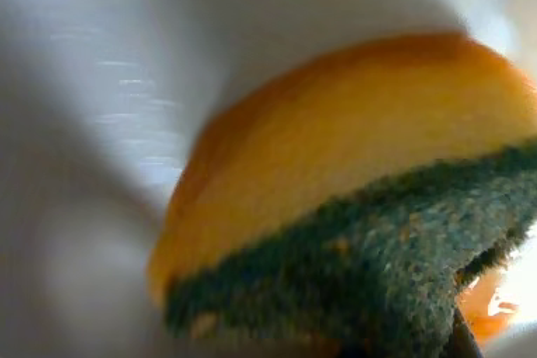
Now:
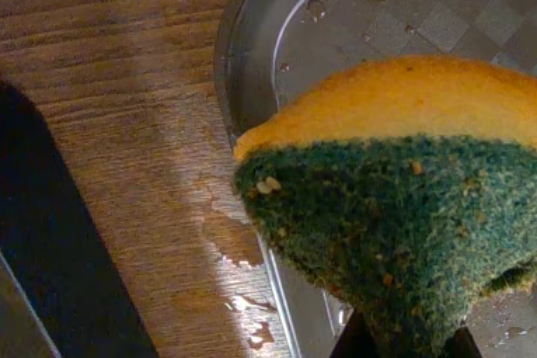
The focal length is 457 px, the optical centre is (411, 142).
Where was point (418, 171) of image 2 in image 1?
moved
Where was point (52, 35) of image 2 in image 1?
out of view
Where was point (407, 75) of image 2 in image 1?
moved
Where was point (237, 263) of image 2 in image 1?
out of view
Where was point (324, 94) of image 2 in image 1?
moved
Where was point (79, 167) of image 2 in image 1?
out of view
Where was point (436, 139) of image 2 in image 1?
moved
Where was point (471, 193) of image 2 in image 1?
moved
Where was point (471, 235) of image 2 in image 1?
moved
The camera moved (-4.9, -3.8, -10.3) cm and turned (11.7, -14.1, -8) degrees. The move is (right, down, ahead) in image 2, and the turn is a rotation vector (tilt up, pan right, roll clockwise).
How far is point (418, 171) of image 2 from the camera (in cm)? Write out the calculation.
Same point in image 1: it moved, so can't triangulate
Estimated depth ≈ 6.3 cm
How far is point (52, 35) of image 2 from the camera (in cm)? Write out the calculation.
Same point in image 1: out of view, so can't triangulate
Estimated depth ≈ 15.0 cm
